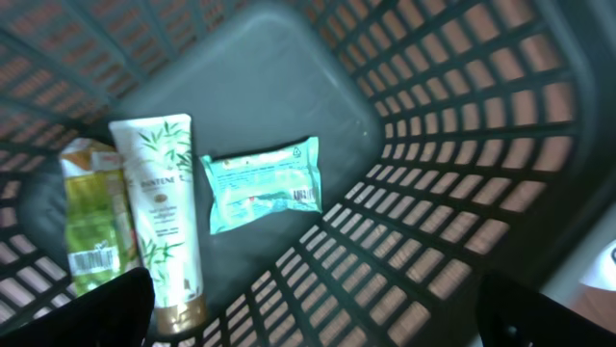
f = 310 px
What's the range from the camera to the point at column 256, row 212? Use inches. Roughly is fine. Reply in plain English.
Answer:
It's about 13 inches away.
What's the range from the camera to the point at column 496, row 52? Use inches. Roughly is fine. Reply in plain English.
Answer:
It's about 9 inches away.
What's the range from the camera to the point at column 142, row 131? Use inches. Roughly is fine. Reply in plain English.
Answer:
It's about 12 inches away.
